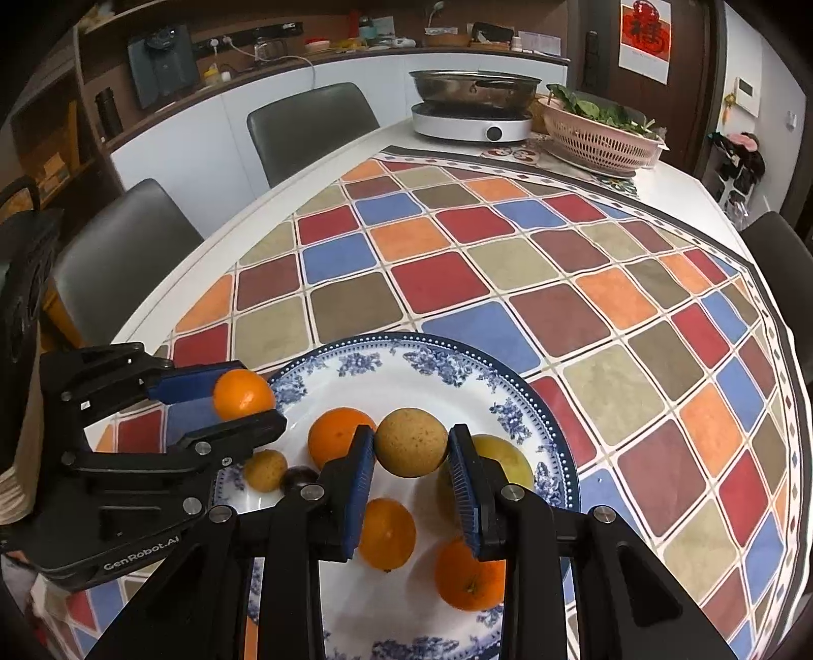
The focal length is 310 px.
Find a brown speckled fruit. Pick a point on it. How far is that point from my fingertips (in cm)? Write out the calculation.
Where the fingertips would meet: pixel (413, 436), depth ≈ 12.9 cm
Brown speckled fruit: pixel (410, 441), depth ≈ 10.3 cm
Ahead = object depth - fingertip depth = 10.3 - 12.9 = -2.6 cm
Right of the fingertips ≈ -0.1 cm
Down from the fingertips ≈ -0.6 cm
Distance = √(ahead² + right² + down²) = √((-2.6)² + (-0.1)² + (-0.6)²) = 2.7 cm
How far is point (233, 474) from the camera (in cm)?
16.3
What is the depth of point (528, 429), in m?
0.169
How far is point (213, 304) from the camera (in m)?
0.275
